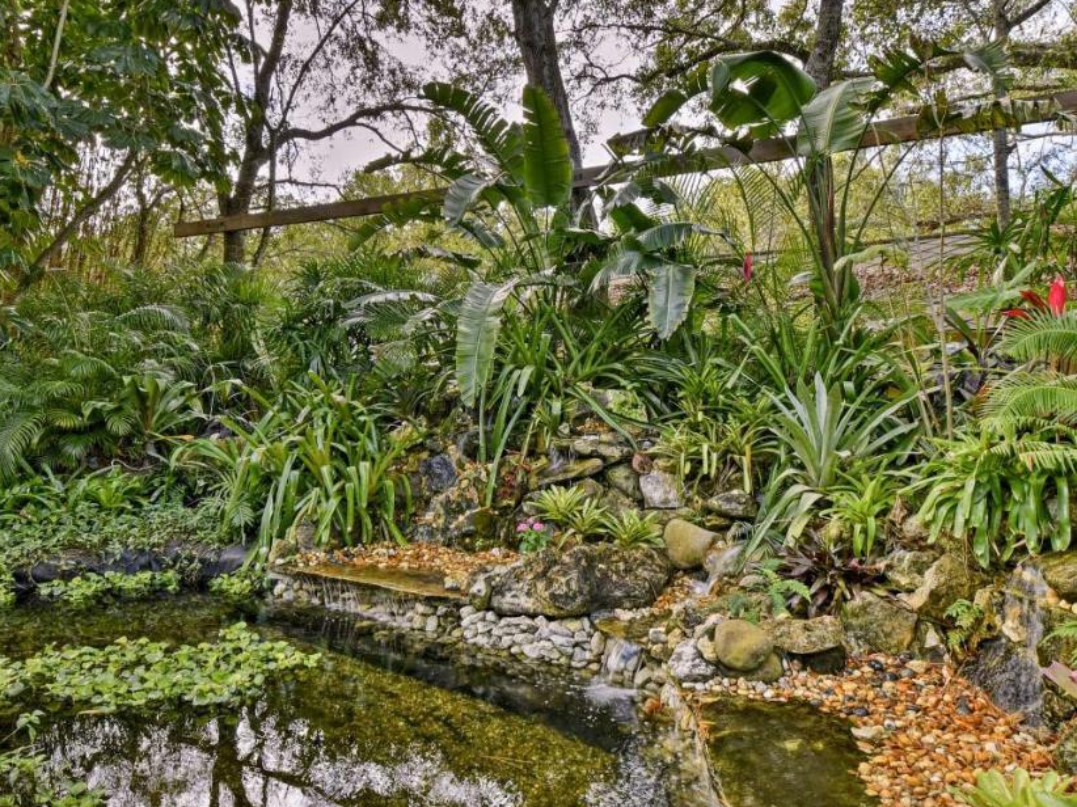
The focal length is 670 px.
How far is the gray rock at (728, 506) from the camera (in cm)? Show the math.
Edge pixels: (705, 505), (757, 505)
True size ~ 27.8 cm
Apparent size = 757 - 705 = 52 px
Distance = focal length * true size / apparent size = 670 * 27.8 / 52 = 358.2 cm
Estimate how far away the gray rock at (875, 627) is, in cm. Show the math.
Edge pixels: (841, 619), (918, 619)
True size ~ 31.8 cm
Apparent size = 918 - 841 = 77 px
Distance = focal length * true size / apparent size = 670 * 31.8 / 77 = 276.7 cm
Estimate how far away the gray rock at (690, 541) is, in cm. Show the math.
Edge pixels: (664, 526), (712, 548)
True size ~ 28.3 cm
Apparent size = sqrt((712 - 664)**2 + (548 - 526)**2) = 53 px
Distance = focal length * true size / apparent size = 670 * 28.3 / 53 = 357.8 cm
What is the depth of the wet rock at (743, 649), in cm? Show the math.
Edge pixels: (713, 645), (775, 645)
True size ~ 25.7 cm
Apparent size = 775 - 713 = 62 px
Distance = focal length * true size / apparent size = 670 * 25.7 / 62 = 277.7 cm
